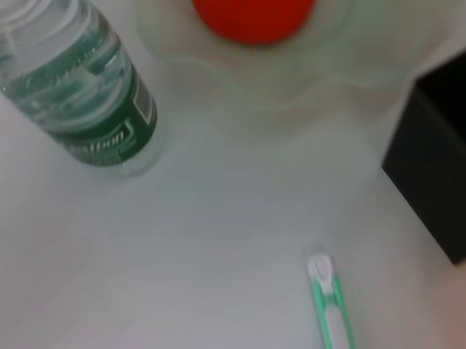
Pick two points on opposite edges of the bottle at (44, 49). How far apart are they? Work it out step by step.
Physical span ≈ 5.6 cm
Endpoints: (2, 93), (91, 3)
Span in pixels = sqrt((91 - 2)^2 + (93 - 3)^2) = 127 px
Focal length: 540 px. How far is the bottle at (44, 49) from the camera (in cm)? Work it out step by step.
Distance = focal length * physical span / span in pixels = 540 * 5.6 / 127 = 23.8 cm
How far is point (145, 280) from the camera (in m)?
0.315
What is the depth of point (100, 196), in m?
0.337
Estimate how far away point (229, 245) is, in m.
0.319
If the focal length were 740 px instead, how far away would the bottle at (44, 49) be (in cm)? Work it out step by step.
Distance = focal length * physical span / span in pixels = 740 * 5.6 / 127 = 32.6 cm
